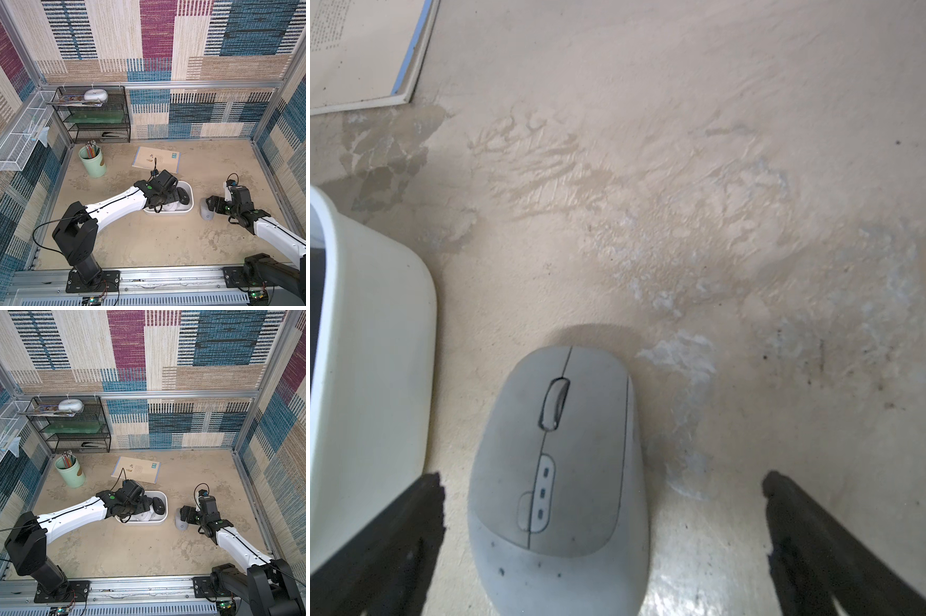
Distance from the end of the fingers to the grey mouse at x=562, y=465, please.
33 mm.
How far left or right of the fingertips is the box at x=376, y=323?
97 mm to the left.
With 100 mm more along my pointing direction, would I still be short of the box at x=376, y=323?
No.
